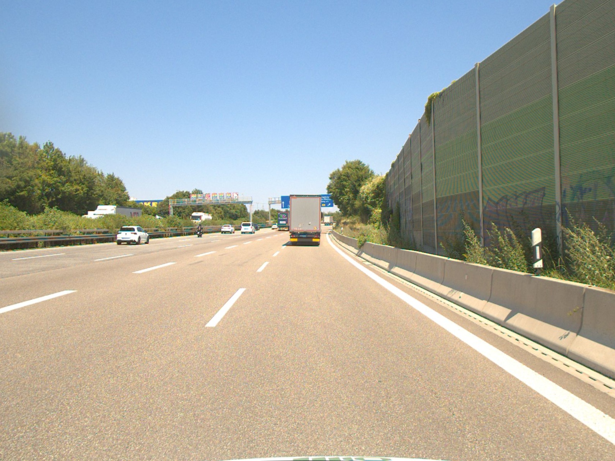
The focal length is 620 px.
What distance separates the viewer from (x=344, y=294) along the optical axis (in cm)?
1441

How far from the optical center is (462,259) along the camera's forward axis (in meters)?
13.4

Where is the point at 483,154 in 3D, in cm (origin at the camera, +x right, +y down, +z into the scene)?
(439, -181, 1543)

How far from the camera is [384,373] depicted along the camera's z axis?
6.61 m

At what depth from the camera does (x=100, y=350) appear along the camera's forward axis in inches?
312

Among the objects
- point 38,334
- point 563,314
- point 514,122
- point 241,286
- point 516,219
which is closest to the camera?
point 563,314

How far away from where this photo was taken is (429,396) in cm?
581

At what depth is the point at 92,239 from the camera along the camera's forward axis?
5271 cm

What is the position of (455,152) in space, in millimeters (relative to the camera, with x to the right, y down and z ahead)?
(4201, -2109, 17553)

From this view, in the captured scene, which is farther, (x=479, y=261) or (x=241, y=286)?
(x=241, y=286)

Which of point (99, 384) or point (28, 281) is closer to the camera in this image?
point (99, 384)

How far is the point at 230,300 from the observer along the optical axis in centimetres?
1311

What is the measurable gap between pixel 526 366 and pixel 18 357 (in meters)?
5.98

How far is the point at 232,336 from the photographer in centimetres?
886

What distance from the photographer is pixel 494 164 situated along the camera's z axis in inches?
579

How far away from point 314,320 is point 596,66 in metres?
6.05

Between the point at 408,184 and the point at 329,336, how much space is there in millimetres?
21467

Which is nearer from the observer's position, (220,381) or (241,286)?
(220,381)

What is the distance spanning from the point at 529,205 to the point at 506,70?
10.3 ft

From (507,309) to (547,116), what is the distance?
160 inches

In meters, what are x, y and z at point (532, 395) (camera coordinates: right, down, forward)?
(2.11, 1.48, 5.85)

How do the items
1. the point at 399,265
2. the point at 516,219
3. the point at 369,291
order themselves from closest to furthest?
1. the point at 516,219
2. the point at 369,291
3. the point at 399,265

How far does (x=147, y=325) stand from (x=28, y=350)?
2.16m
